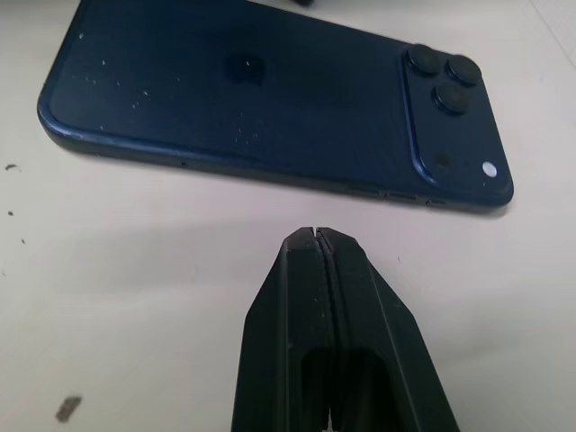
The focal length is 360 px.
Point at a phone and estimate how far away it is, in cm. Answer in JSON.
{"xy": [237, 87], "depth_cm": 13.0}
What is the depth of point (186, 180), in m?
0.12
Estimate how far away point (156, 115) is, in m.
0.12
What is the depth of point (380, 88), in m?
0.15
